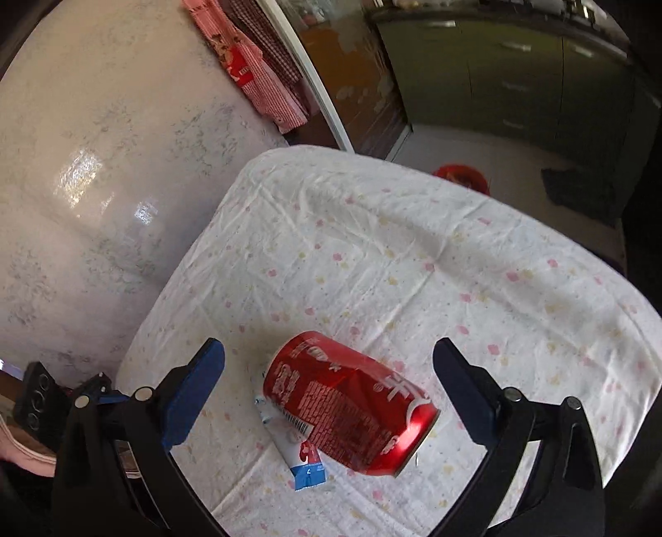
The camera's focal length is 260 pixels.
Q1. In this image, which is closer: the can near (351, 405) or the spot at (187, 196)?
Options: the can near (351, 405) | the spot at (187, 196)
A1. the can near (351, 405)

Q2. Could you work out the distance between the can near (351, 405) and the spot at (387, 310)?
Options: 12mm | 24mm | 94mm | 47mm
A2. 94mm

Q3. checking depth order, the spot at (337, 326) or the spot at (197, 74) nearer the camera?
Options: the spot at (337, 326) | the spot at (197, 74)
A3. the spot at (337, 326)

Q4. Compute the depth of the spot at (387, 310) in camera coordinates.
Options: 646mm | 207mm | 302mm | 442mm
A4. 207mm

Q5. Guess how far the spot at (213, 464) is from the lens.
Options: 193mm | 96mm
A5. 193mm

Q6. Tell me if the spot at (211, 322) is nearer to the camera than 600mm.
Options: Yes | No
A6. Yes

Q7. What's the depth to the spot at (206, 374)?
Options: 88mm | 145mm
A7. 88mm

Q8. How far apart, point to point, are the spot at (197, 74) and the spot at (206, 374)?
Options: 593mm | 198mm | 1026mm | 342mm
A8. 1026mm

